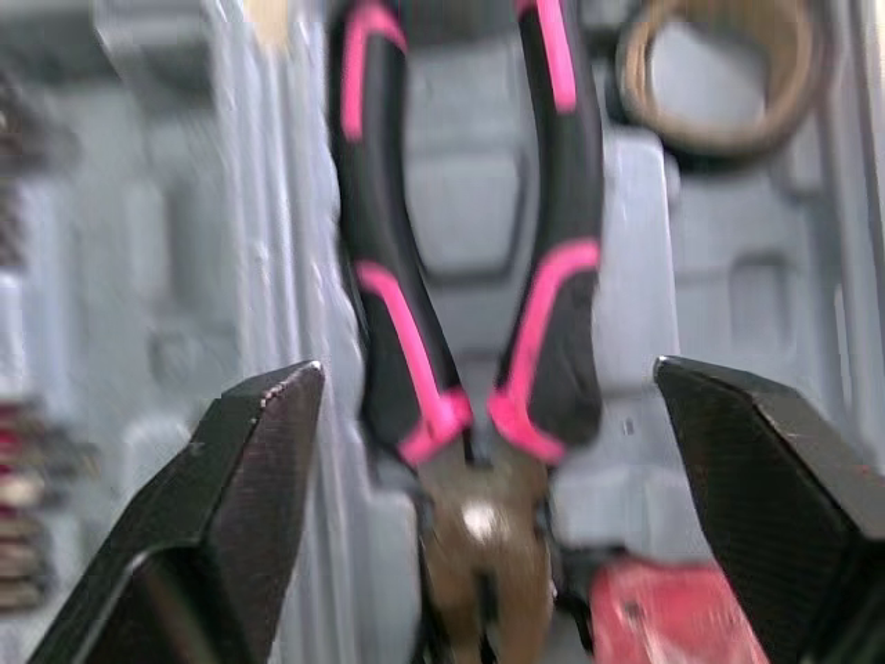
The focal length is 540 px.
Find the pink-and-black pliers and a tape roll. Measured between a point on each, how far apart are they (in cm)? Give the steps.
Pink-and-black pliers: pixel (487, 559), depth ~ 10.8 cm
Tape roll: pixel (781, 26), depth ~ 11.3 cm
Difference in the image plane ~ 12.7 cm
Depth difference = 11.3 - 10.8 = 0.5 cm
Total distance = sqrt(difference in the image plane**2 + depth difference**2) = sqrt(12.7**2 + 0.5**2) = 12.7 cm
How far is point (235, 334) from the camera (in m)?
0.118
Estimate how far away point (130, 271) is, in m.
0.124
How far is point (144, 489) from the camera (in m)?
0.063
